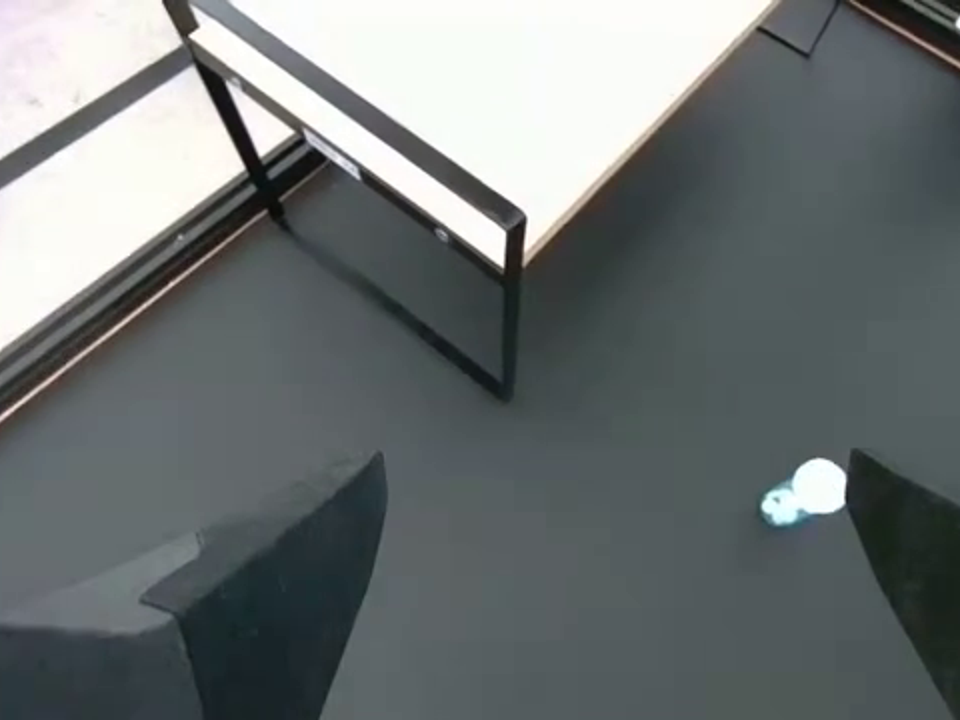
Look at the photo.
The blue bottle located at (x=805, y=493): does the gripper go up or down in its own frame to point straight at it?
down
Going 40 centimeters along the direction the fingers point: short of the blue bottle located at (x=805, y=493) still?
nope
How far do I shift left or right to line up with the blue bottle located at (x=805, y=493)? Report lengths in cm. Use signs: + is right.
+11.7
